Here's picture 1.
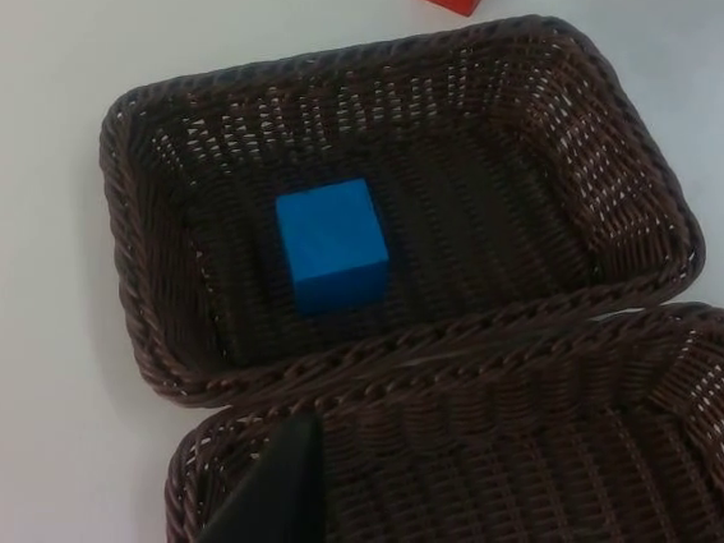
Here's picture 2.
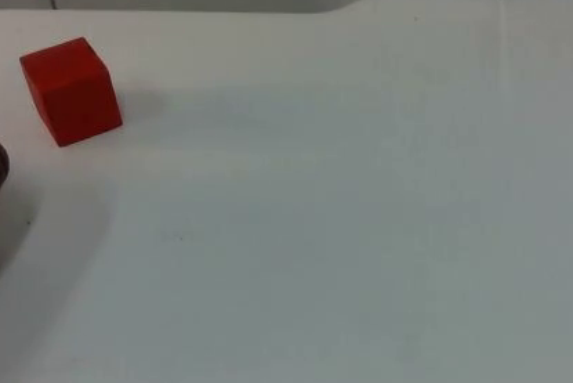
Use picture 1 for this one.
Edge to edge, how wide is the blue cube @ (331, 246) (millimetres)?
Just about 51 millimeters.
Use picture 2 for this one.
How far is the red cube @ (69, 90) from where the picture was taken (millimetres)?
580 millimeters or so.
